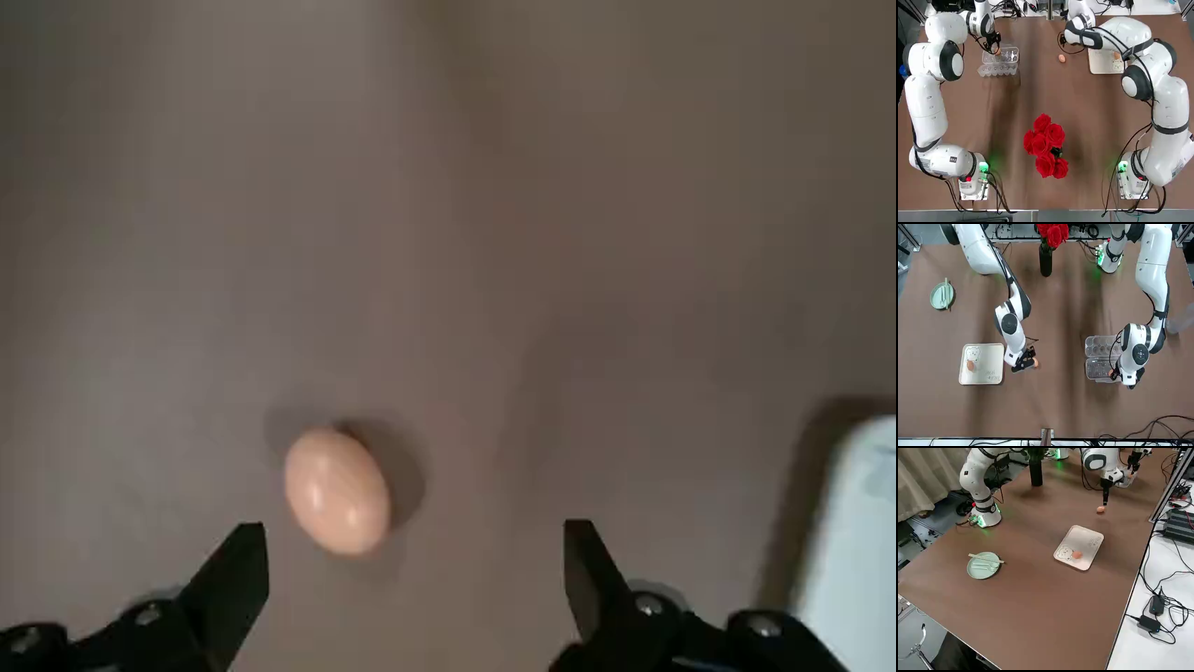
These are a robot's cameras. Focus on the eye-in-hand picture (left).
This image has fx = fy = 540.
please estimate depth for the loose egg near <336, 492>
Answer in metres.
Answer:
About 0.235 m from the camera.
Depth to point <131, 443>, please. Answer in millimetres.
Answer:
Roughly 266 mm.
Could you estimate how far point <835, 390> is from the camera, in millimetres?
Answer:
Maybe 263 mm.
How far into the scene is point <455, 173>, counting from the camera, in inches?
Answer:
It's about 10.6 in away.
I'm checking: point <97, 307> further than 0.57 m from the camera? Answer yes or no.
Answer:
No
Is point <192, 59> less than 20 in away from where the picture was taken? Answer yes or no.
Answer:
Yes
